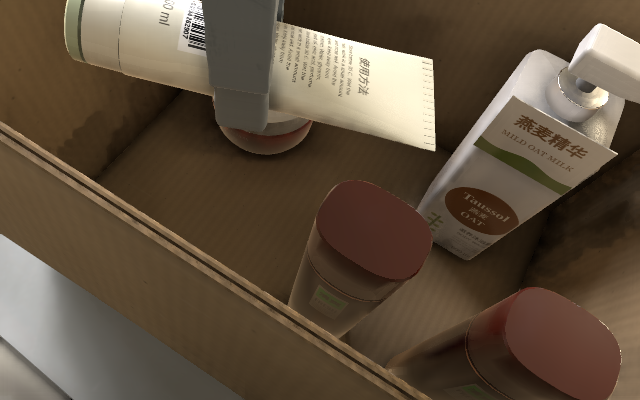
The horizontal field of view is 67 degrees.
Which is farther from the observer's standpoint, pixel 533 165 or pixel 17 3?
pixel 533 165

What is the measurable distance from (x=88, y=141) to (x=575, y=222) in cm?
39.5

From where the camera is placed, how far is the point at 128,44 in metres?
0.218

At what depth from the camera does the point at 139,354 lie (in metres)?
0.367

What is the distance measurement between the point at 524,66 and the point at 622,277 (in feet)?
0.455

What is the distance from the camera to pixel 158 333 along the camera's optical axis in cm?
24.8

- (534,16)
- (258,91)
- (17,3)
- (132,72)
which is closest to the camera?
(258,91)

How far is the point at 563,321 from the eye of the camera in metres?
0.204

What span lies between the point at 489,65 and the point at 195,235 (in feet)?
0.901

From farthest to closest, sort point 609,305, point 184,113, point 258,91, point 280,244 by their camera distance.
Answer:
point 184,113
point 280,244
point 609,305
point 258,91

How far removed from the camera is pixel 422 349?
0.983 ft

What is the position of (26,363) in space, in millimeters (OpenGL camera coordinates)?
(-215, -120, -355)

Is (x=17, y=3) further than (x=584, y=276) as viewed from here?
No

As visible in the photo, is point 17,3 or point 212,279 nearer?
point 212,279

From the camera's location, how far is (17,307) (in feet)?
1.210

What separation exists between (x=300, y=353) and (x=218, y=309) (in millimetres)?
34

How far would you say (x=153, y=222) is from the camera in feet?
0.533

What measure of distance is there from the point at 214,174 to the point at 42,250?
19.8 cm

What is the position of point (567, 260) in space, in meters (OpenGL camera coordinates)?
(0.189, -0.046, -0.370)

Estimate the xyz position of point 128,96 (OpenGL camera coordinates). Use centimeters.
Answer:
(-15.5, 8.4, -39.3)

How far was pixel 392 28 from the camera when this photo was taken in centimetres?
40.2

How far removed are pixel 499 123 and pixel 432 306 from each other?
18.8cm

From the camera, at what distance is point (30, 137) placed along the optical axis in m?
0.320
